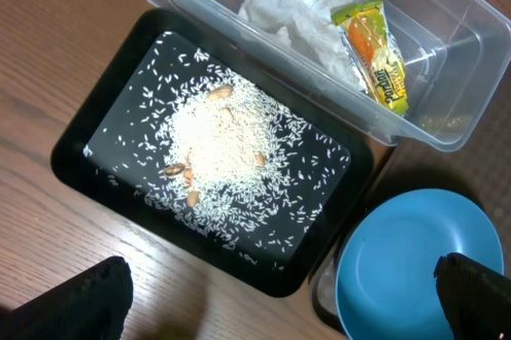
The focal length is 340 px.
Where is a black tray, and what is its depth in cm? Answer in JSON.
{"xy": [76, 170], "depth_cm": 33.5}
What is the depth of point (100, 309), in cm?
8.0
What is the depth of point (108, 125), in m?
0.337
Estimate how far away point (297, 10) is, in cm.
33.6
